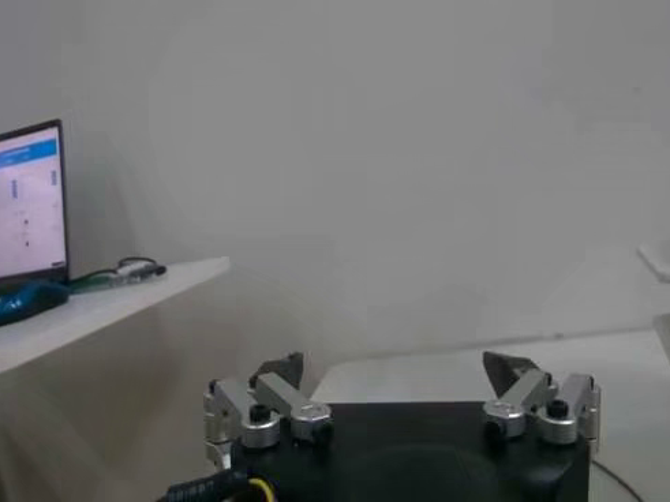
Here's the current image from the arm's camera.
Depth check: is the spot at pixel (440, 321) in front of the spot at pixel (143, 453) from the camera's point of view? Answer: Yes.
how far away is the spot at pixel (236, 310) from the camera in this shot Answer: ~77.9 centimeters.
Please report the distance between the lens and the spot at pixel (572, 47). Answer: ~55.5 centimeters.
